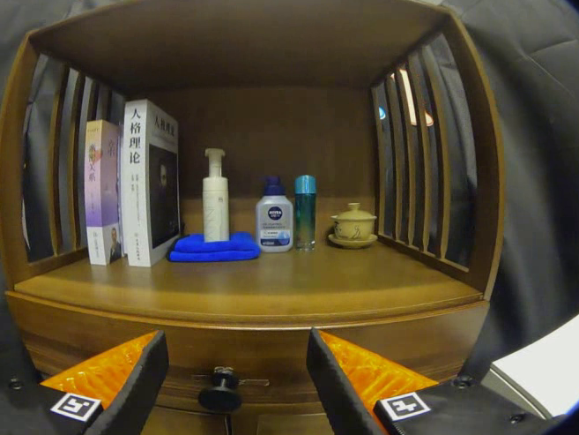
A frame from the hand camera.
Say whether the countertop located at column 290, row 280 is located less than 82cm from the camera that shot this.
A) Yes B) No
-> A
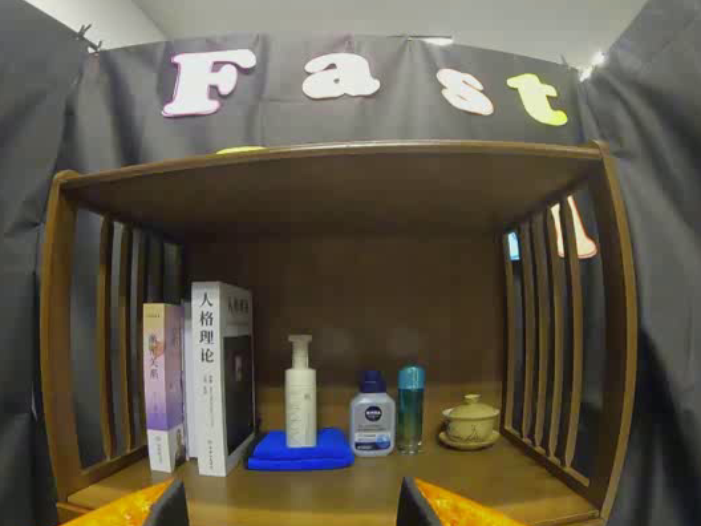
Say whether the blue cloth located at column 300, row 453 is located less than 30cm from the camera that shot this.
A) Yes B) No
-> B
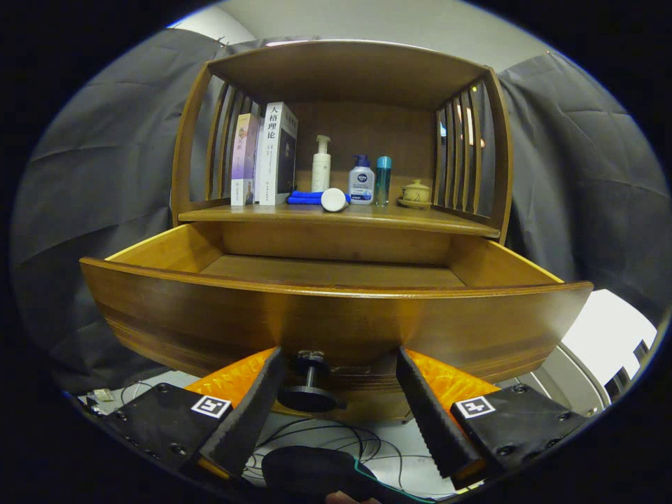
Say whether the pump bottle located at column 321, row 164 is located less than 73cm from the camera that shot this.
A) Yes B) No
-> A
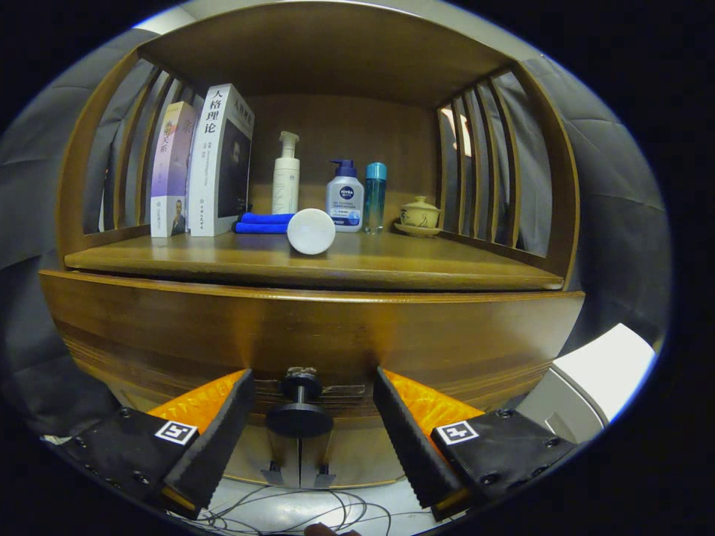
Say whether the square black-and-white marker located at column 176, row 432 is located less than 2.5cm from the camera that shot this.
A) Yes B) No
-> B
